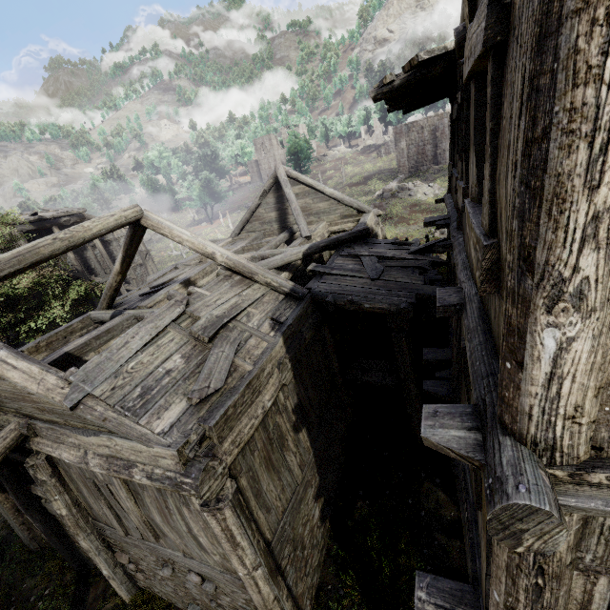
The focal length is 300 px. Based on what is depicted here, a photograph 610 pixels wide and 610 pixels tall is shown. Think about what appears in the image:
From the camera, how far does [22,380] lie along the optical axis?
4.73m

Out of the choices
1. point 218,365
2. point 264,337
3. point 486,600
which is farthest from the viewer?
point 264,337

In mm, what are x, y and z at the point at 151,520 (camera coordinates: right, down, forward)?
(-2823, 3959, 5594)

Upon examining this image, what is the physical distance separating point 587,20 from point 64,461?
886 cm

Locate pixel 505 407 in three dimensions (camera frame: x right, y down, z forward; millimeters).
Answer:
(1041, 531, 1582)

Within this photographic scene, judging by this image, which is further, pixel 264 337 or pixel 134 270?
pixel 134 270

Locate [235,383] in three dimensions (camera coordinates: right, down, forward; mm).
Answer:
(-1247, 1419, 5504)

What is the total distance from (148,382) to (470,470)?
5.02 metres

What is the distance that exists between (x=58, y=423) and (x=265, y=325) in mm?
4247

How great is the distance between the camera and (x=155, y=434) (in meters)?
4.50

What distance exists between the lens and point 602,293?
1.13 metres

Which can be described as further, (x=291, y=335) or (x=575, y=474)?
(x=291, y=335)

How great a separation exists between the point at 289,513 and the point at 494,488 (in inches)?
234

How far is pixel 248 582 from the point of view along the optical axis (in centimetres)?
488

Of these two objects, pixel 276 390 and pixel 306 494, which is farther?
pixel 306 494

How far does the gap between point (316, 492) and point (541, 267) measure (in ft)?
25.4

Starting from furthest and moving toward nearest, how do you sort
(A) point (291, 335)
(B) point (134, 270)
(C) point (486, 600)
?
(B) point (134, 270)
(A) point (291, 335)
(C) point (486, 600)

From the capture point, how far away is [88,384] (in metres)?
4.77

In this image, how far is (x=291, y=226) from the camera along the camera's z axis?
17.1m

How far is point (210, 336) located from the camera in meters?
5.88

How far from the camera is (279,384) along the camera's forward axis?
6168 mm

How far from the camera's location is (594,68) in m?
0.91

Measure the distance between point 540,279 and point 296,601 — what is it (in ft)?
26.3
